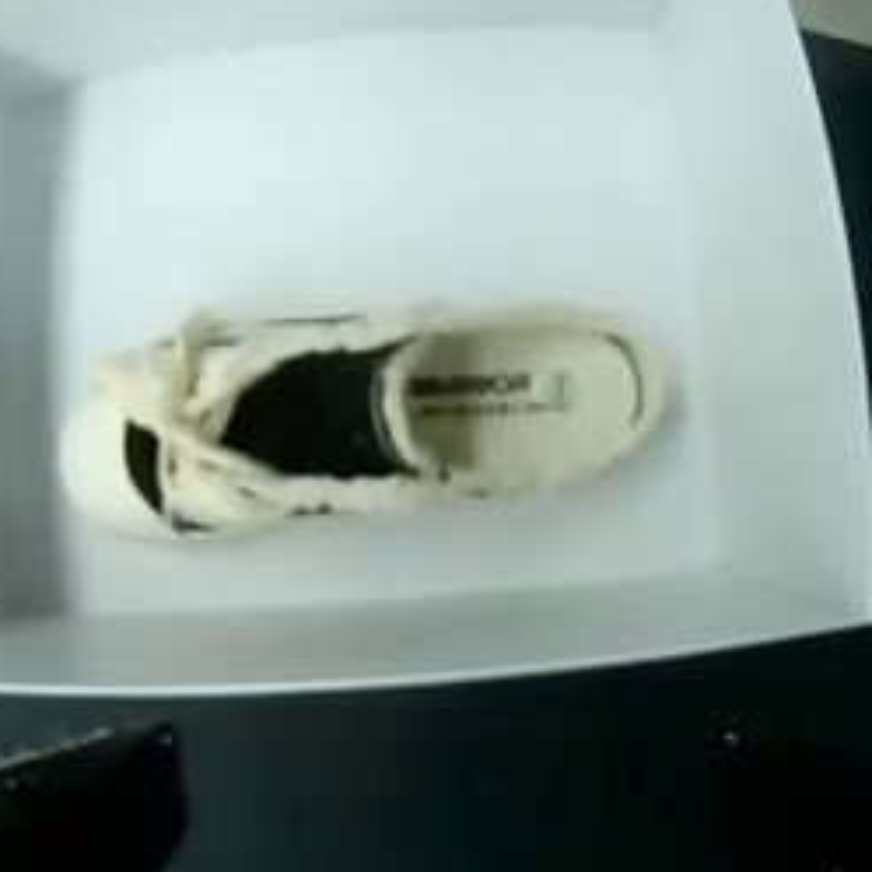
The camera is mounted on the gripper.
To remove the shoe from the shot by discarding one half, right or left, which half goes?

left

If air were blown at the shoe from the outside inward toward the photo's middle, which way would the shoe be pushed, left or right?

right

